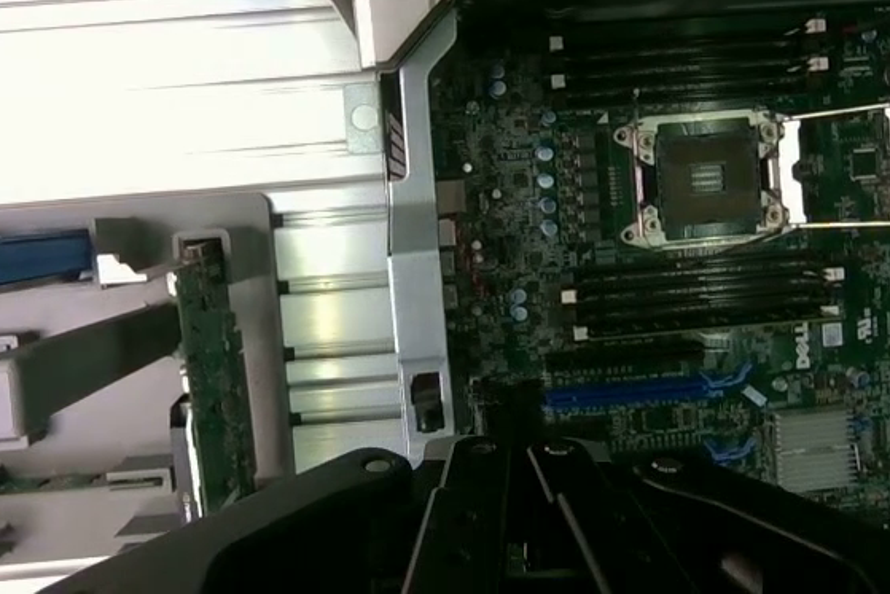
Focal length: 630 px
Prompt: Looking at the gripper camera image, is the CPU socket at column 707, row 172 wider than 20 centimetres? Return JSON.
Response: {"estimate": false}

Prompt: where is the CPU socket at column 707, row 172 relative to the motherboard at column 698, row 239 in camera left/right, up/down, forward/back terms? Answer in centimeters. Count right and up and forward as positive. Return JSON.
Response: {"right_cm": 0.5, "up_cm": 3.8, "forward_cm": -0.2}

